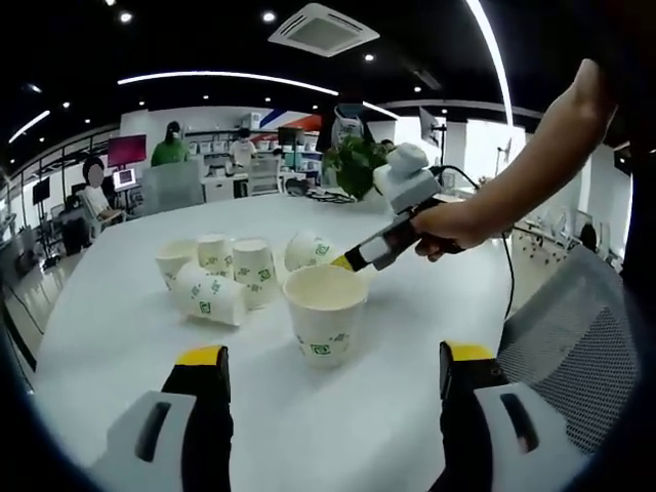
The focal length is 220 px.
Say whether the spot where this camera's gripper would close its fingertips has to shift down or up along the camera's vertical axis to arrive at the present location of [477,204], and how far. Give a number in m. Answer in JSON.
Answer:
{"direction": "up", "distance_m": 0.094}

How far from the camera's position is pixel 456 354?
0.271ft

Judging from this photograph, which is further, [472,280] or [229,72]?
[229,72]

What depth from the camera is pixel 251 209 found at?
0.829m

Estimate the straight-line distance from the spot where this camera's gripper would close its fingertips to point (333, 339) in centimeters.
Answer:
5.9

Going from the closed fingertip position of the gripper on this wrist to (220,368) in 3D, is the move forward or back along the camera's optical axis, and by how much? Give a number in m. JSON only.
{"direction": "back", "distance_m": 0.048}

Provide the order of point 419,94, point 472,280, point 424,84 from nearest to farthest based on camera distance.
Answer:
point 472,280, point 424,84, point 419,94

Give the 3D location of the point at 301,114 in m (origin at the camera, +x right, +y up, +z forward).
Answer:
(-0.939, 3.924, 5.613)

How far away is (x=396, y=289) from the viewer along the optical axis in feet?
1.120

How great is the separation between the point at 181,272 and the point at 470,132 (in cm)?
626.8

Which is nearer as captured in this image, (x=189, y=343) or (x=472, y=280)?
(x=189, y=343)

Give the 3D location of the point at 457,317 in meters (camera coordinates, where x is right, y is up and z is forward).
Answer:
(0.184, -0.106, 0.269)

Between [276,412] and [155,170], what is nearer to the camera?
[276,412]

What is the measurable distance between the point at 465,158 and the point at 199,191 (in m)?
5.767

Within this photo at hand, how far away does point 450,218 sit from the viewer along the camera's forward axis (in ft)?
0.680

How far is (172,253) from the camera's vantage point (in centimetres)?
24.0

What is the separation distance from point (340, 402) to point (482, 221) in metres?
0.229

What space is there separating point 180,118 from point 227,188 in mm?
2953

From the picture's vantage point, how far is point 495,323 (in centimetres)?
24.4

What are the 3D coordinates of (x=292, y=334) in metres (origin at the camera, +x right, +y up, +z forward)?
(-0.048, -0.107, 0.241)

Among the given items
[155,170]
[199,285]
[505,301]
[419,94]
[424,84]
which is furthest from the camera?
[419,94]

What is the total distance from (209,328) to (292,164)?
4.249 metres

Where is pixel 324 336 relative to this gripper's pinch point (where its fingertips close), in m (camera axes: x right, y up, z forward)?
(-0.005, -0.026, 0.046)

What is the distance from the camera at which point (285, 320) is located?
0.867 feet

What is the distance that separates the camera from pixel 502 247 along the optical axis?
21.61 inches

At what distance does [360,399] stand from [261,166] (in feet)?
10.277

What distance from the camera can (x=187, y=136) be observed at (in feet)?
11.482
